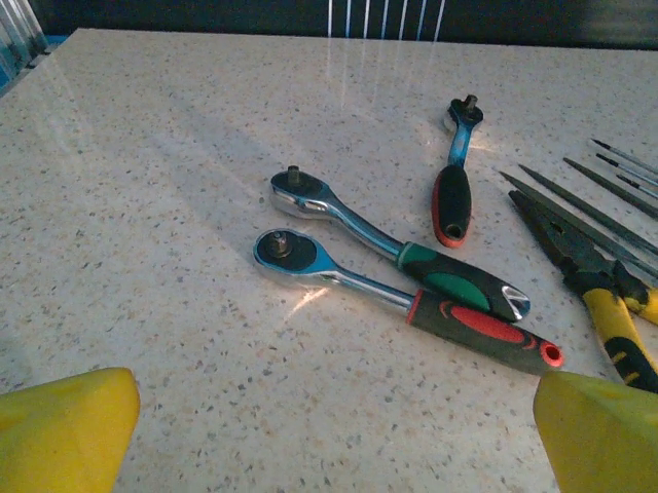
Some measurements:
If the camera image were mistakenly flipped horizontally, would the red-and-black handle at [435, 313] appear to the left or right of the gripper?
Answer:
left
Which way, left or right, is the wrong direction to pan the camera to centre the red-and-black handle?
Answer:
left
